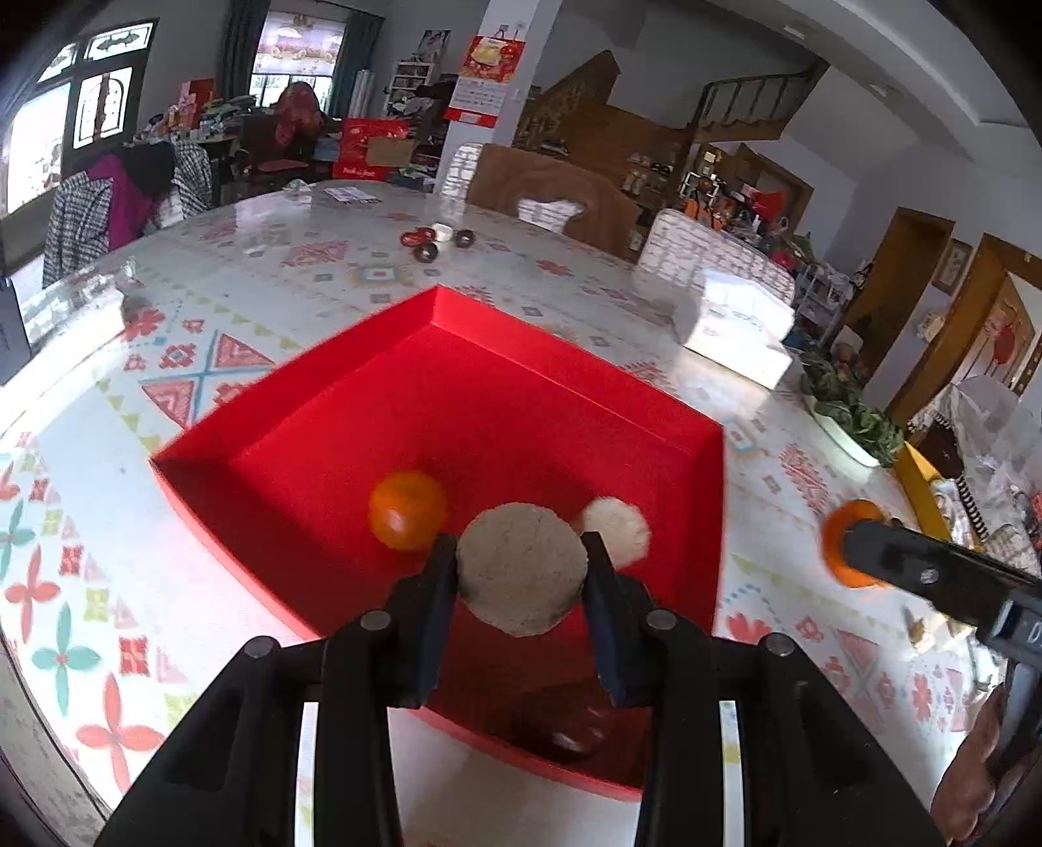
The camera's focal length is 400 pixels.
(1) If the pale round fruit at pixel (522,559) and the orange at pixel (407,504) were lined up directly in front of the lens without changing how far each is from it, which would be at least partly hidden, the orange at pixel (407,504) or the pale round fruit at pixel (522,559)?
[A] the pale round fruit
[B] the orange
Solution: [B] the orange
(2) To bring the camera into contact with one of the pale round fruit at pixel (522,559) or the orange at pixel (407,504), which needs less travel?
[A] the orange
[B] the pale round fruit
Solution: [B] the pale round fruit
